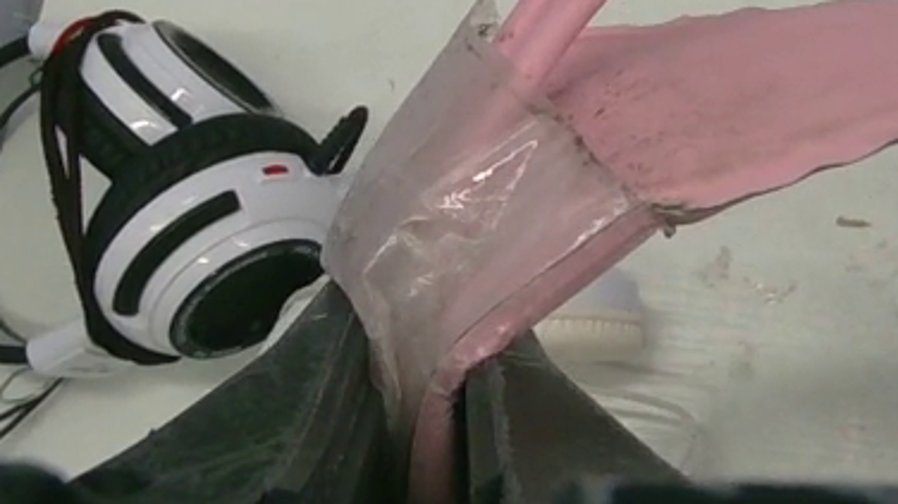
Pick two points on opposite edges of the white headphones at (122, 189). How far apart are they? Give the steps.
Real span ~ 14.2 cm
Endpoints: (67, 375), (172, 27)
Apparent span = sqrt((172 - 67)**2 + (375 - 27)**2) = 363 px
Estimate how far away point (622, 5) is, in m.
0.451
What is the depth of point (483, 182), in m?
0.113
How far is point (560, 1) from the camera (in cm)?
12.4
